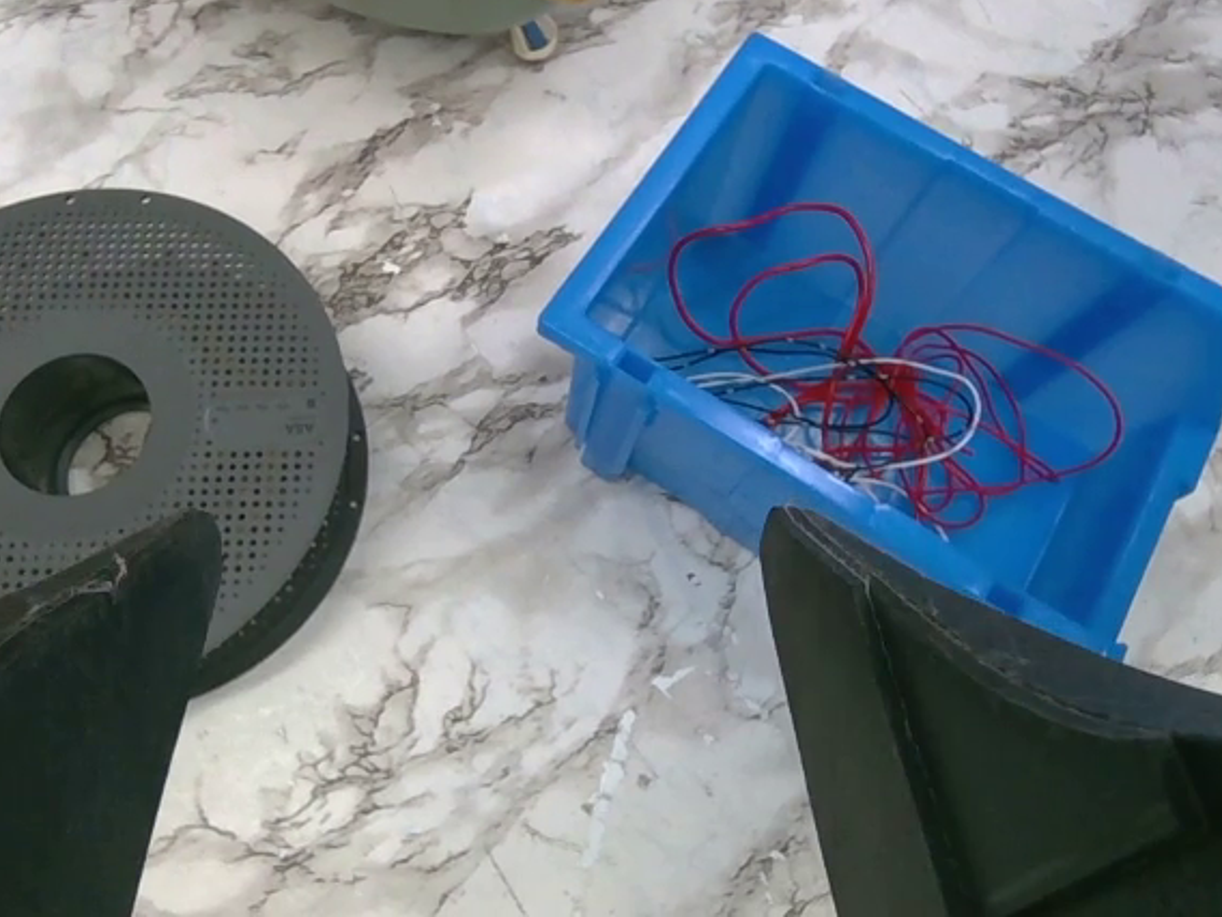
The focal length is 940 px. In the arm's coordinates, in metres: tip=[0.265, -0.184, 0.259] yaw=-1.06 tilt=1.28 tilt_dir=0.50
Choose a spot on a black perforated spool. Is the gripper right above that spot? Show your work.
Black perforated spool: at (97, 304)
Where the gripper would land: (491, 699)
Offset right in the image ≈ -0.152 m
Offset up in the image ≈ 0.137 m
Image right, in the arm's axes = (cos(yaw), sin(yaw)) = (cos(-1.06), sin(-1.06)) = (0.489, -0.872)
Image up, in the arm's axes = (-sin(yaw), cos(yaw)) = (0.872, 0.489)
Move = offset right × image right + offset up × image up = -0.152 × (0.489, -0.872) + 0.137 × (0.872, 0.489) = (0.045, 0.200) m
Target = tip + move = (0.265, -0.184) + (0.045, 0.200) = (0.310, 0.016) m
Length of the move = √(0.045² + 0.200²) = 0.205 m
Lined up (within 0.02 m)? 0.205 ≥ 0.02, so no
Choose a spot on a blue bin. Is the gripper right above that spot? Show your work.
Blue bin: at (997, 259)
Where the gripper would land: (491, 699)
Offset right in the image ≈ 0.197 m
Offset up in the image ≈ 0.155 m
Image right, in the arm's axes = (cos(yaw), sin(yaw)) = (cos(-1.06), sin(-1.06)) = (0.489, -0.872)
Image up, in the arm's axes = (-sin(yaw), cos(yaw)) = (0.872, 0.489)
Move = offset right × image right + offset up × image up = 0.197 × (0.489, -0.872) + 0.155 × (0.872, 0.489) = (0.231, -0.096) m
Target = tip + move = (0.265, -0.184) + (0.231, -0.096) = (0.496, -0.280) m
Length of the move = √(0.231² + (-0.096)²) = 0.250 m
Lined up (within 0.02 m)? 0.250 ≥ 0.02, so no
